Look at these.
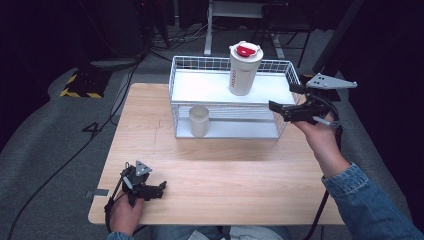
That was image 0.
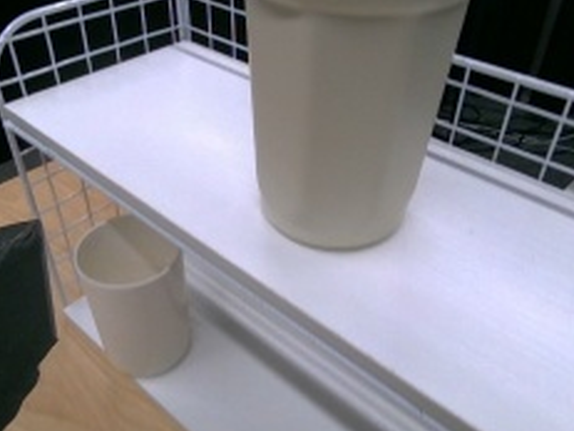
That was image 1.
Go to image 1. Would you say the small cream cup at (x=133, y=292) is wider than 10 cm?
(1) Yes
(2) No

2

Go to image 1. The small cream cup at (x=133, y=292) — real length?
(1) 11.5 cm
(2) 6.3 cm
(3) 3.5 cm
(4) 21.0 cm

1

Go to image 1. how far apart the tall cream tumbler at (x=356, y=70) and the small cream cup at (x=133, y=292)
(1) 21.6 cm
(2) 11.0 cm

1

